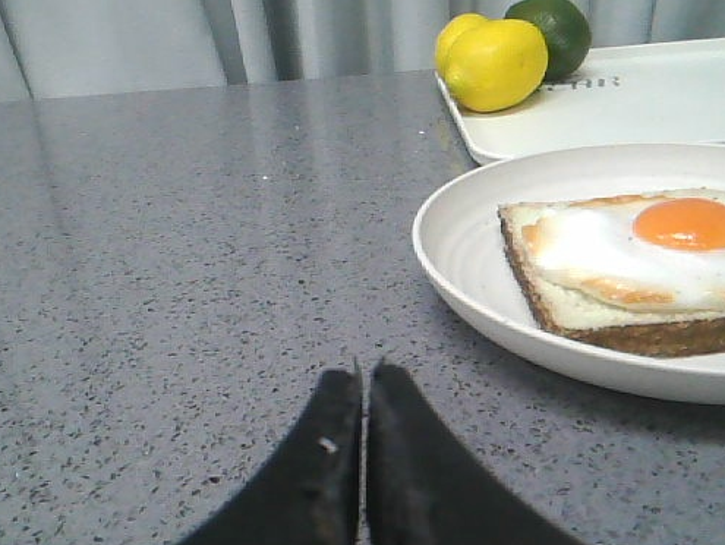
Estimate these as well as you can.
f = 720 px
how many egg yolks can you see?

There is one egg yolk.

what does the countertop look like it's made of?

It looks like speckled grey stone, maybe granite or a laminate imitation.

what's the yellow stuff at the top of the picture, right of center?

Those look like lemons.

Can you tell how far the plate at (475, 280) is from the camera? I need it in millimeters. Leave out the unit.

297

